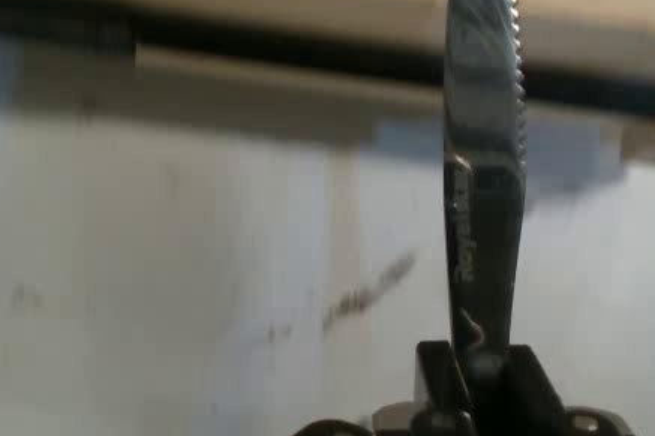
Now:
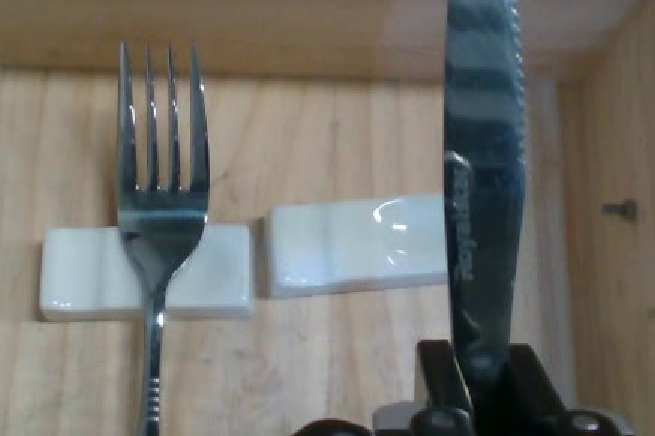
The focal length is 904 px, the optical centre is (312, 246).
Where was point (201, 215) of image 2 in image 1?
out of view
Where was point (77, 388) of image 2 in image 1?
out of view
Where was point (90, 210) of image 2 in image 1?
out of view
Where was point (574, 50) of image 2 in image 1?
out of view
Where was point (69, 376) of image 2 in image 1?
out of view
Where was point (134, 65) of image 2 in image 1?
out of view
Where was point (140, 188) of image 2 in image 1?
out of view
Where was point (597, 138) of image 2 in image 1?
out of view
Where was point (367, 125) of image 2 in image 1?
out of view
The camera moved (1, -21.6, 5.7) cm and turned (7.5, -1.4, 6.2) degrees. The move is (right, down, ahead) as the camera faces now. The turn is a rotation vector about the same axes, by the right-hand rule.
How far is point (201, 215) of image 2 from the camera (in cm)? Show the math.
In image 1: out of view, so can't triangulate
Depth ≈ 32.8 cm
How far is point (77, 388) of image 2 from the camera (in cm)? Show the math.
In image 1: out of view, so can't triangulate
Depth ≈ 33.1 cm
